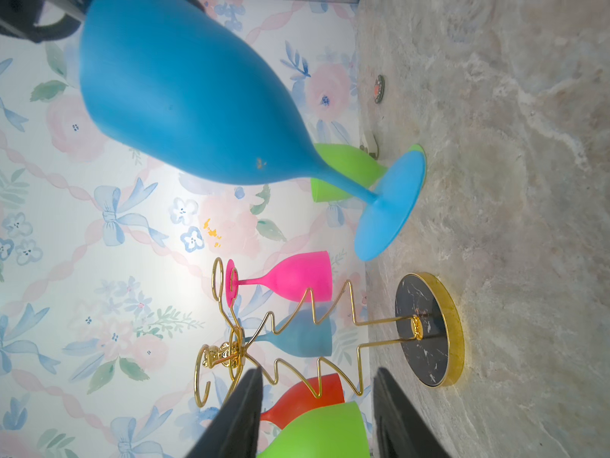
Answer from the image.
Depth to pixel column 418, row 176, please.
14.4 cm or so.
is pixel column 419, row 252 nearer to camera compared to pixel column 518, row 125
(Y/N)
N
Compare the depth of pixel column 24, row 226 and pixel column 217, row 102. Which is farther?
Farther: pixel column 24, row 226
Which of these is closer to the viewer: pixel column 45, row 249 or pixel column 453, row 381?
Should be pixel column 453, row 381.
